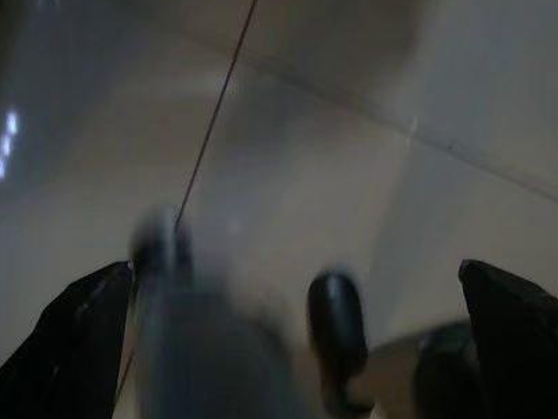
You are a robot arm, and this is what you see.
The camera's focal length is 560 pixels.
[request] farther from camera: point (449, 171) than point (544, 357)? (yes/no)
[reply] yes
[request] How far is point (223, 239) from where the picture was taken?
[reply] 65.5 cm
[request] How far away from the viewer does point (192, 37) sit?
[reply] 63.9 cm
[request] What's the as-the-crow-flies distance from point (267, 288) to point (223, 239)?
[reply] 8.0 cm
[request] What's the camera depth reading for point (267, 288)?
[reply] 66.9 cm
